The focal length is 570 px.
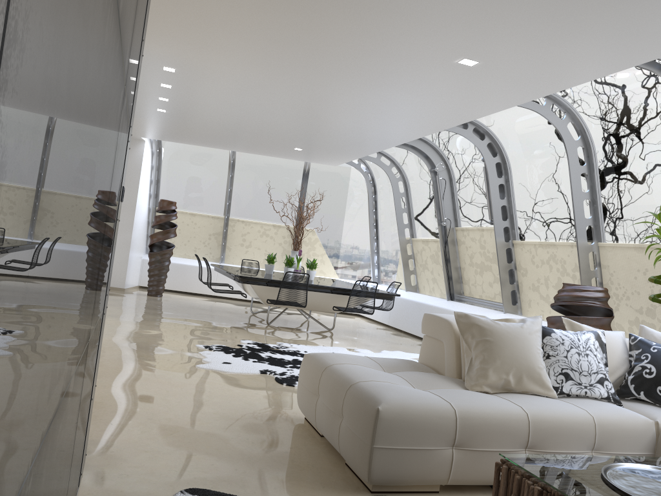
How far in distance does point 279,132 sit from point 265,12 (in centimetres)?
426

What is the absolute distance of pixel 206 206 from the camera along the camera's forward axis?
1221cm

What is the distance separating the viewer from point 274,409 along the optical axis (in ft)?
13.8

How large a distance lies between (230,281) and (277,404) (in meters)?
7.86

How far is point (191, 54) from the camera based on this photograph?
546cm

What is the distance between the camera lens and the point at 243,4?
4.17 metres

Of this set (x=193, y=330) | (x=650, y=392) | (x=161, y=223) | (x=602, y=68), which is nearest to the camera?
(x=650, y=392)

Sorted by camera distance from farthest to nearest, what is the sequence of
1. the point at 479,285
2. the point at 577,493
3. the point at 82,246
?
the point at 479,285, the point at 577,493, the point at 82,246

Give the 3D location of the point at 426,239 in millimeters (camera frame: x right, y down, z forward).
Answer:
(1715, -144, 10239)

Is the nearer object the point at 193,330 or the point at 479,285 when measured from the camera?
the point at 193,330

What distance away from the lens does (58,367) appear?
97cm

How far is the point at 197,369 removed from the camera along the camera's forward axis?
518 cm

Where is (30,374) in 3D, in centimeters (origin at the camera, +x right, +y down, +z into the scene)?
(-35, 15, 67)

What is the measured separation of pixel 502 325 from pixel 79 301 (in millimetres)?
3005

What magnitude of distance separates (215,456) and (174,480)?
1.28ft

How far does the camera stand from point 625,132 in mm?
5885

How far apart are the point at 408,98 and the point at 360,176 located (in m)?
6.17

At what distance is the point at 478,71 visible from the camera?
16.0 ft

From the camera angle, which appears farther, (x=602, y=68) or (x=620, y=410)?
(x=602, y=68)

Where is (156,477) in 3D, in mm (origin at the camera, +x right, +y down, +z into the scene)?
(-837, 1104, 2753)

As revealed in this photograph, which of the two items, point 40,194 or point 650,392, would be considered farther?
point 650,392

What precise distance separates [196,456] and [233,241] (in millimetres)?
9461

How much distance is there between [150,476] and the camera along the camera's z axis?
9.03ft
